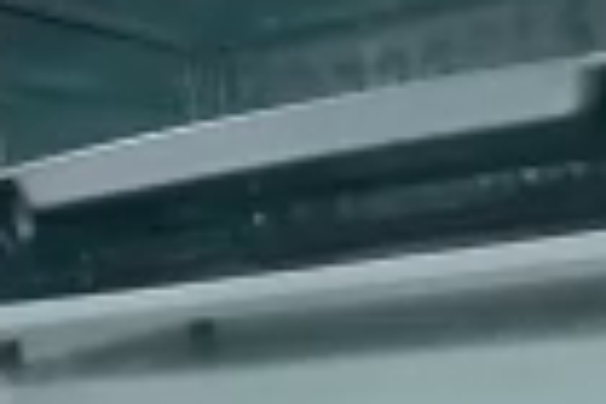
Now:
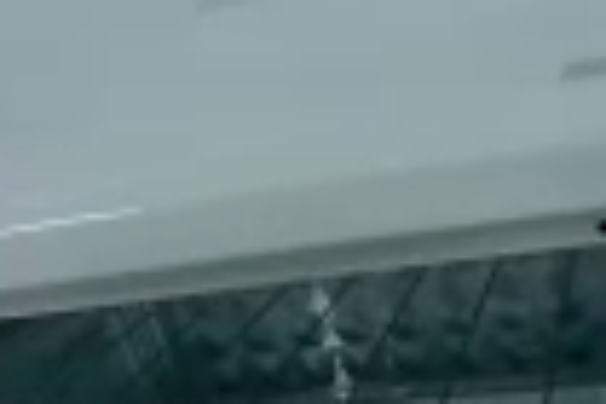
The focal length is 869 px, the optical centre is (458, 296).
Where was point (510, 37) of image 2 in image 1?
out of view
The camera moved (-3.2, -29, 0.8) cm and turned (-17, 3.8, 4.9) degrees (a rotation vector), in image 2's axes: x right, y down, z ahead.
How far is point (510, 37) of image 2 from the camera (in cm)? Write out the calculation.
In image 1: out of view, so can't triangulate
Estimated depth ≈ 61.6 cm
